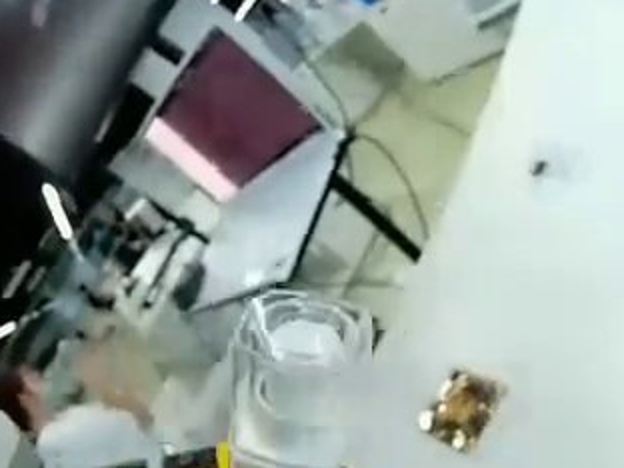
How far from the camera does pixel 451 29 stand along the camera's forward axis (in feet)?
7.648

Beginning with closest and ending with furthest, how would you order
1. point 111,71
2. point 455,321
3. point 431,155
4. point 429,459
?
point 429,459 < point 455,321 < point 111,71 < point 431,155

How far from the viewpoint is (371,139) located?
3.175 metres

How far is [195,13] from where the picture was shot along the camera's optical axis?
3947 mm

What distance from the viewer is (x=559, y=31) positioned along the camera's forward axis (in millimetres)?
566

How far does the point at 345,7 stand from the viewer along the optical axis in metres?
2.800

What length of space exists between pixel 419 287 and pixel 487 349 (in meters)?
0.144

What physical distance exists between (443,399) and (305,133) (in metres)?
0.419

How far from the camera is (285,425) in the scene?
3.68 inches

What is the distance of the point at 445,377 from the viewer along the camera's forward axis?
35.7cm

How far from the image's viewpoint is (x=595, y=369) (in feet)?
0.803

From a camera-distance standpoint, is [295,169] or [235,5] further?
[235,5]

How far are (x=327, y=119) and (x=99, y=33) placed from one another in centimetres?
35.0

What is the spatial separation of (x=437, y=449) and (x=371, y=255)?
1.823 metres

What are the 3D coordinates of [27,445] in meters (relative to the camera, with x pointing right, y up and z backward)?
(-0.109, -0.079, -0.121)

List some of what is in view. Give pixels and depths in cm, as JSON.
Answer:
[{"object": "gold wrapper", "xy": [467, 409], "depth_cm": 31.3}]

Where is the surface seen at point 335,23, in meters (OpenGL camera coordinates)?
(0.205, 1.617, -2.960)
